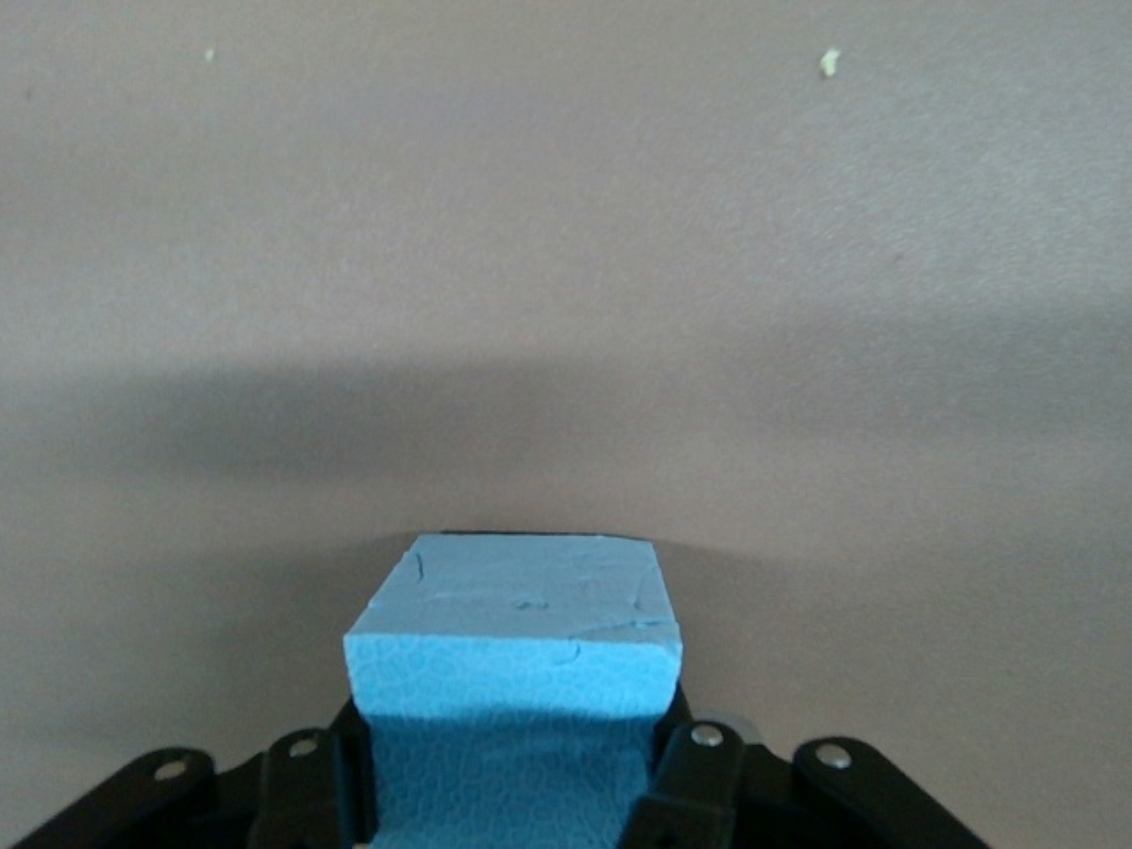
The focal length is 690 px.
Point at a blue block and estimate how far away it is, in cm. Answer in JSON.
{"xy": [513, 662], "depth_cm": 12.0}
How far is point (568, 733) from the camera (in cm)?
12.4
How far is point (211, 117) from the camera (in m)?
0.164
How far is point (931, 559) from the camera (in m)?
0.166
